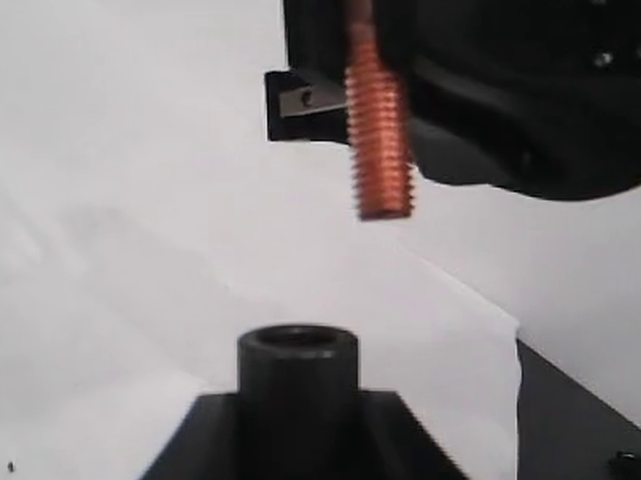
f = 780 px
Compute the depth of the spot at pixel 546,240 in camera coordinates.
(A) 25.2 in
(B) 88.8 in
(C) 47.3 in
A
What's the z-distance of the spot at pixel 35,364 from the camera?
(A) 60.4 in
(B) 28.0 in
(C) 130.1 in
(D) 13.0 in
D
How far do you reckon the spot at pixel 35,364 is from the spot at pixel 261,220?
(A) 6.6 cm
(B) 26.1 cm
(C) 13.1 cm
B
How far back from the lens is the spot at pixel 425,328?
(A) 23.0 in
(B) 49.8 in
A
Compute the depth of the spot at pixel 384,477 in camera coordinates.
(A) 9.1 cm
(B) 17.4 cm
A
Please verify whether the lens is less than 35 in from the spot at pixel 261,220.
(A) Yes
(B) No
A
